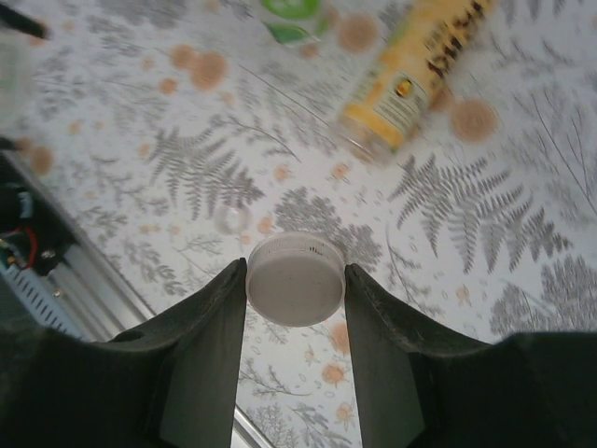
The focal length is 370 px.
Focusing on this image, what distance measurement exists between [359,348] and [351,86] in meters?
0.32

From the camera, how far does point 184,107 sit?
43.0 centimetres

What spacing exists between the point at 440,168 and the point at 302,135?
142mm

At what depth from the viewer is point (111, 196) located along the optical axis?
45.3 cm

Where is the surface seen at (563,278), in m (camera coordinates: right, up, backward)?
(0.226, -0.048, -0.311)

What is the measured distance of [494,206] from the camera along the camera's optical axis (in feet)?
1.08

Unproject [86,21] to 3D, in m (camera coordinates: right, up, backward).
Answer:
(-0.284, 0.267, -0.482)

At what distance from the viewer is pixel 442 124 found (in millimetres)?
347

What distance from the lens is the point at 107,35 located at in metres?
0.47

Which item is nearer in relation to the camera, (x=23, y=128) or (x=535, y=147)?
(x=535, y=147)

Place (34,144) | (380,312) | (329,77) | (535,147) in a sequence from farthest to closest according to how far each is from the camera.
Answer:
(34,144) > (329,77) > (535,147) > (380,312)

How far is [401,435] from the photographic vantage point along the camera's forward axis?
7.2cm

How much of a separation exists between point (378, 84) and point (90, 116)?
0.38 metres

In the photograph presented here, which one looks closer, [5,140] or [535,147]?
[535,147]

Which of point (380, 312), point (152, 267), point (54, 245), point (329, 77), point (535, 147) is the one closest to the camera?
point (380, 312)

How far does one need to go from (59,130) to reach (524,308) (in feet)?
1.90

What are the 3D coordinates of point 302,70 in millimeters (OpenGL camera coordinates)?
(3, 162, -390)

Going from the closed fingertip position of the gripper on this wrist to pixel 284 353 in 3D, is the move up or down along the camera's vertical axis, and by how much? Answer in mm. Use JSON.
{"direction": "down", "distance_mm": 116}

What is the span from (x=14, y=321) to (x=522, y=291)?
1.994 feet

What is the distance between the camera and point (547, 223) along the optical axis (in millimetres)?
317

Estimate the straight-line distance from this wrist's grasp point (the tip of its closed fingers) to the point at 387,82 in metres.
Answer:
0.22

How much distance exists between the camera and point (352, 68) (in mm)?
375

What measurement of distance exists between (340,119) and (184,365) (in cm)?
28.4

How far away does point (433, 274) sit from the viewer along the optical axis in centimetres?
34.1

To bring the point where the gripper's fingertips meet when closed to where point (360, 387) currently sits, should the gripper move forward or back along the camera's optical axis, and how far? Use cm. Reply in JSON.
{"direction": "back", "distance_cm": 3.8}

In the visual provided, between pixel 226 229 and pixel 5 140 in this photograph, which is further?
pixel 5 140

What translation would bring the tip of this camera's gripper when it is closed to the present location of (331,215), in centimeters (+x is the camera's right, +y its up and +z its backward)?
(3.3, 2.7, -22.3)
